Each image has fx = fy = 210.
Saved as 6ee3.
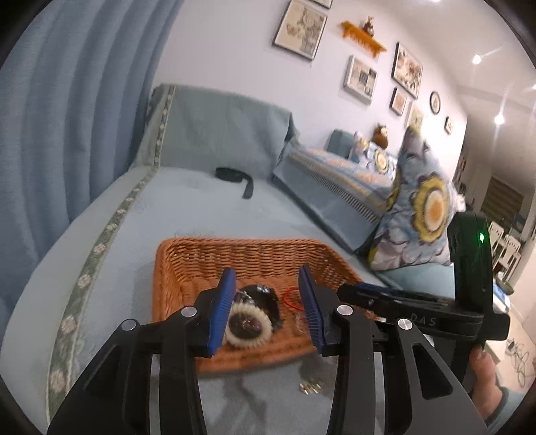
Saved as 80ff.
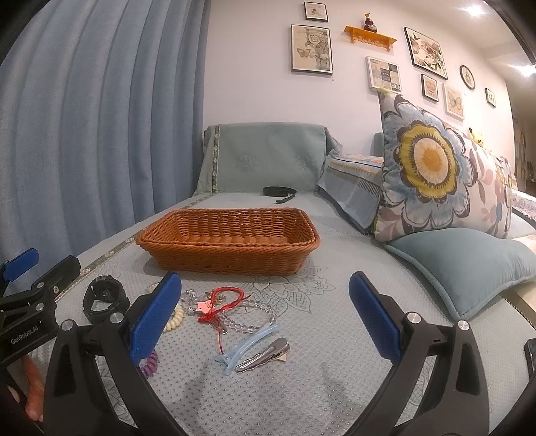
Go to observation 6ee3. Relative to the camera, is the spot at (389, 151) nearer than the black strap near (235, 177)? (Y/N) N
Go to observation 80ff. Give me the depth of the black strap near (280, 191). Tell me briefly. 110.1 cm.
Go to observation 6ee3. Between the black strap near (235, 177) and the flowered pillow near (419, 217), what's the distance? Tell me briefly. Straight line: 77.6 cm.
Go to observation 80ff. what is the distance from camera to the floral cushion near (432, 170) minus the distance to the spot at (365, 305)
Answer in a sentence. The floral cushion near (432, 170) sits 24.8 cm further back.
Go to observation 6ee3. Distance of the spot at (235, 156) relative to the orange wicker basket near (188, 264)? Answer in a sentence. I'd say 84.5 cm.
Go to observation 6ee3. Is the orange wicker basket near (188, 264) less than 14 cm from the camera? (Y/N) N
